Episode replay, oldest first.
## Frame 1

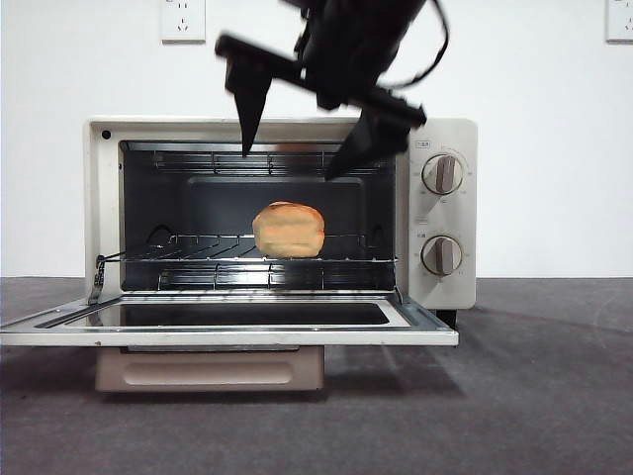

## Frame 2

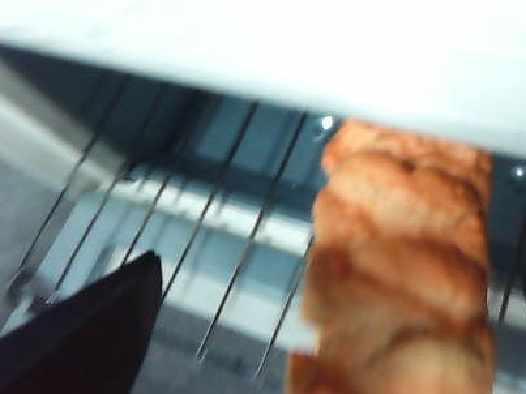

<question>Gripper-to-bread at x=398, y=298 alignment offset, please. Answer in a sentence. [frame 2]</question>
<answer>It needs 0.5 inches to the right and 0.9 inches down.</answer>
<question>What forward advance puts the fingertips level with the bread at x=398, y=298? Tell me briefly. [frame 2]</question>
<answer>0.8 inches more.</answer>
